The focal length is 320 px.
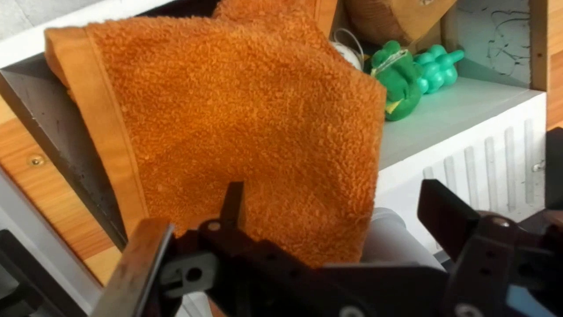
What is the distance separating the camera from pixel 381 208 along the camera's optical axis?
0.232 m

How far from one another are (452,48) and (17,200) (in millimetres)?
344

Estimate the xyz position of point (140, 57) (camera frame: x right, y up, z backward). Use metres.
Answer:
(-0.063, 0.045, -0.145)

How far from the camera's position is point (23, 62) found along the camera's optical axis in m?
0.165

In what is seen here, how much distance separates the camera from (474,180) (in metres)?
0.247

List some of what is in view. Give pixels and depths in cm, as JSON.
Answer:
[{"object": "towel", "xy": [246, 114], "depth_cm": 16.1}]

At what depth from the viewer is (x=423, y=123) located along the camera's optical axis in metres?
0.254

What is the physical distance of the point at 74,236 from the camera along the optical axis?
18.6cm

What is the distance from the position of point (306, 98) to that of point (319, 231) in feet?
0.216

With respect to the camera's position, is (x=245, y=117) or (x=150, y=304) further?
(x=245, y=117)

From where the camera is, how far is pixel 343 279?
0.090 m

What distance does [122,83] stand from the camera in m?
0.146

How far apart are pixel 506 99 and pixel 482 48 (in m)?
0.055

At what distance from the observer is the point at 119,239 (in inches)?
7.94

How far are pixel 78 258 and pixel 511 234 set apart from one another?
215 mm

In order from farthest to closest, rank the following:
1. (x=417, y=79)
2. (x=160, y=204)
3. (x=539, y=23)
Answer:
(x=417, y=79) > (x=539, y=23) > (x=160, y=204)

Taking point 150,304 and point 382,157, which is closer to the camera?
point 150,304

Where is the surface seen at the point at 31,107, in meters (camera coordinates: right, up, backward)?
(-0.133, 0.027, -0.172)
